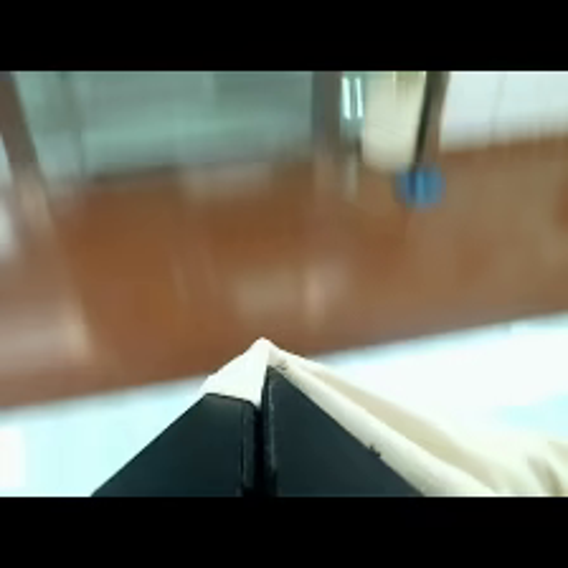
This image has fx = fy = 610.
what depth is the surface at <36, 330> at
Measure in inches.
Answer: ~38.3 in.
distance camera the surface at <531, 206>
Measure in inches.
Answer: ~47.4 in.
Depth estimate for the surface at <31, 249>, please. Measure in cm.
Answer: ~112.4 cm.
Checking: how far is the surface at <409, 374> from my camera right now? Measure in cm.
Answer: ~88.9 cm.
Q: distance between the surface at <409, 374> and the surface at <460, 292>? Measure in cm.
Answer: ~21.0 cm.
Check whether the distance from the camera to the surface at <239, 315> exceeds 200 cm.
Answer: No.
